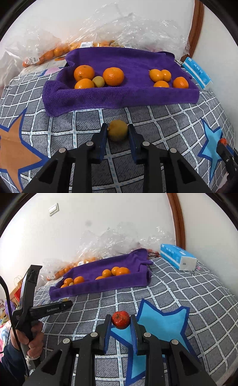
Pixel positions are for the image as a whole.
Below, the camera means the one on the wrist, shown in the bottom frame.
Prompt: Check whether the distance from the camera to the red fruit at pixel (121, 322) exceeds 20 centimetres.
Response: Nope.

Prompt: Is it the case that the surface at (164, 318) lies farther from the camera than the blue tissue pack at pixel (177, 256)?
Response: Nope.

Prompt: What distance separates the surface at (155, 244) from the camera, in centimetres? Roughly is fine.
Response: 42 centimetres.

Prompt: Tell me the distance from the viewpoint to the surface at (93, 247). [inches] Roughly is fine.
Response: 18 inches.

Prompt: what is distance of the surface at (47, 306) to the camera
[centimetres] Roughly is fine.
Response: 14 centimetres.

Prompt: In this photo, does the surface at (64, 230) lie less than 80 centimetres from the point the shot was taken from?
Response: Yep.

